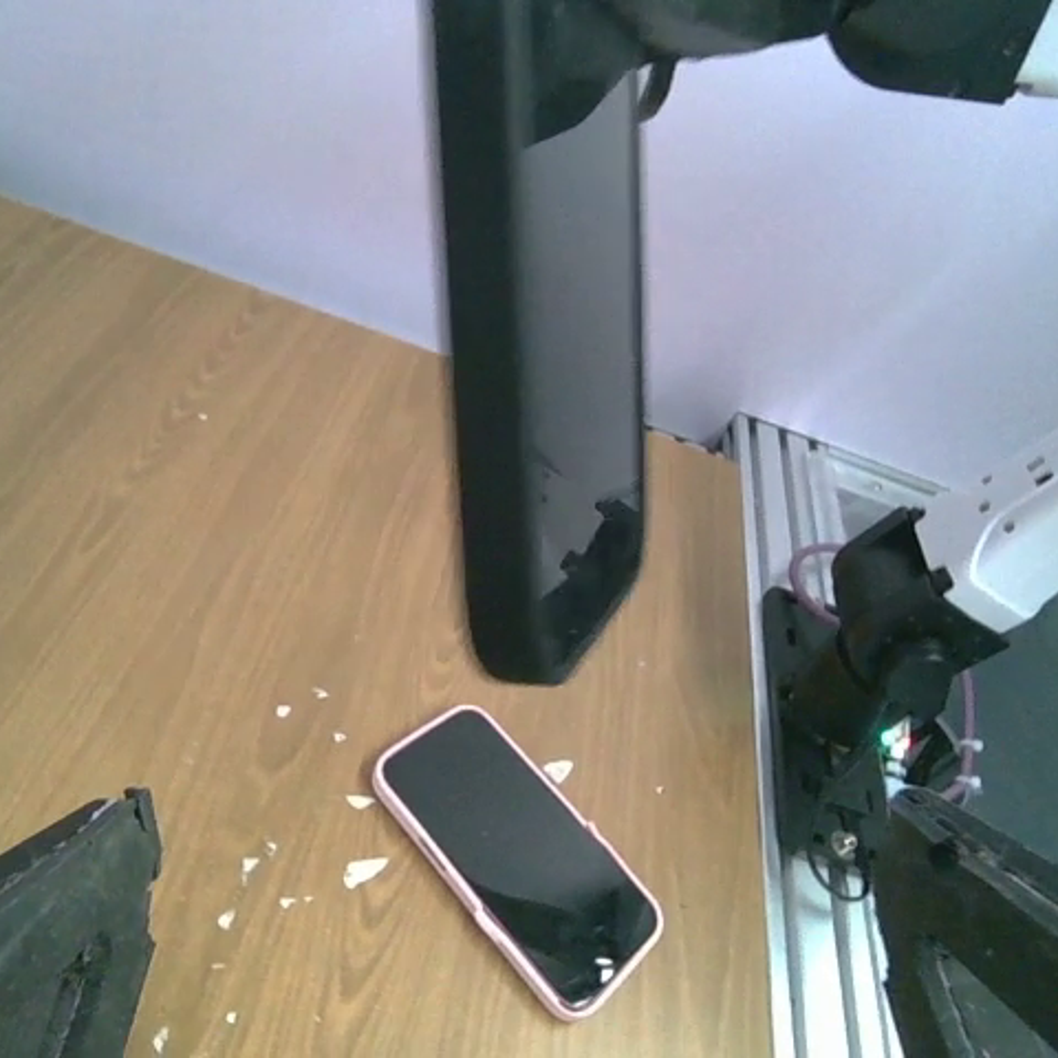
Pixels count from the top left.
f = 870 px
depth from camera for the thin case lip near (386, 794)
I need it in inches. Leave out the unit.
Answer: 16.4
How far does the camera sit from the phone near (534, 871) in inches? Leave out the unit.
Answer: 16.3
wondering how long the phone near (534, 871) is
I need it in inches. Leave out the unit.
Answer: 5.9
How distant is the phone near (534, 871) from the thin case lip near (386, 794) in inches? Leave out the unit.
Answer: 3.1
